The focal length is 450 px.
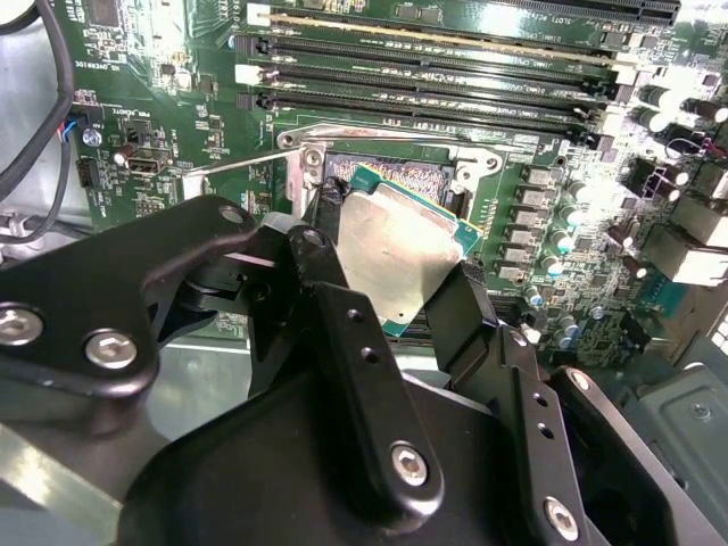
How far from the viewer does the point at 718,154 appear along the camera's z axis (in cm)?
20.1

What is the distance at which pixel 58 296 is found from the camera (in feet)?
0.219

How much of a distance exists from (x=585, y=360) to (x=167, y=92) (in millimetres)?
267

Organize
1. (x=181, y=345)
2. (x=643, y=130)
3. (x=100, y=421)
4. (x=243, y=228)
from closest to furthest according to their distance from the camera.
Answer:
(x=100, y=421) < (x=243, y=228) < (x=643, y=130) < (x=181, y=345)

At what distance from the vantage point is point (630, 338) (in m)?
0.249

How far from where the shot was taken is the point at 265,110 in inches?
7.68

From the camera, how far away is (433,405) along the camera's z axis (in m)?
0.088

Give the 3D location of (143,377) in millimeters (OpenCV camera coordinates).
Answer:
(-31, 15, 62)

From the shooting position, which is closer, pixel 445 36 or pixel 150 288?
pixel 150 288

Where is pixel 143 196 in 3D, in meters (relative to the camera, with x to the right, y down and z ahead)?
(-0.105, -0.036, 0.215)

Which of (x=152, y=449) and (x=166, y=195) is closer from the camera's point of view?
(x=152, y=449)

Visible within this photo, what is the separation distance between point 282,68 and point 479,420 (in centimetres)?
15.6

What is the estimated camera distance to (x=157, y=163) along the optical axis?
19.6 centimetres

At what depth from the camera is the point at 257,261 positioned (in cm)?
11.1

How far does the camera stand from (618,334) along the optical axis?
262 millimetres

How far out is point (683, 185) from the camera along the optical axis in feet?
0.701

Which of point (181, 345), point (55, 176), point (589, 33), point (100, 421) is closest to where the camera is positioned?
point (100, 421)

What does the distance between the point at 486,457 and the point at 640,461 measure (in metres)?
0.035

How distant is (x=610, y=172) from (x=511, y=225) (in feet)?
0.167

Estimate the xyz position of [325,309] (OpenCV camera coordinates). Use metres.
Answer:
(-0.007, 0.008, 0.088)

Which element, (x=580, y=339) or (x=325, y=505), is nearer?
(x=325, y=505)

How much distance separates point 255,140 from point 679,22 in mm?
181

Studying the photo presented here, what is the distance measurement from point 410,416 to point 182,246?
0.055 metres
